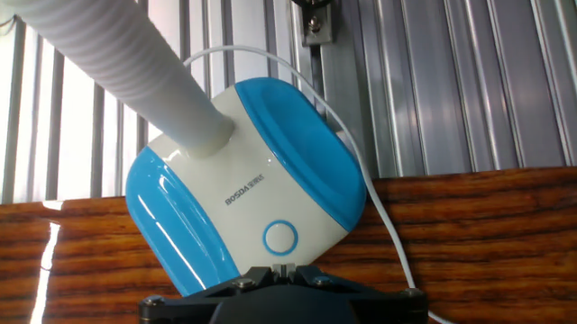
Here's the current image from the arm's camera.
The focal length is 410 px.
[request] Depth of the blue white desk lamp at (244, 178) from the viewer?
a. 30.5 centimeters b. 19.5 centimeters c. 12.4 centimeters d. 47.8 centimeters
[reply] a. 30.5 centimeters
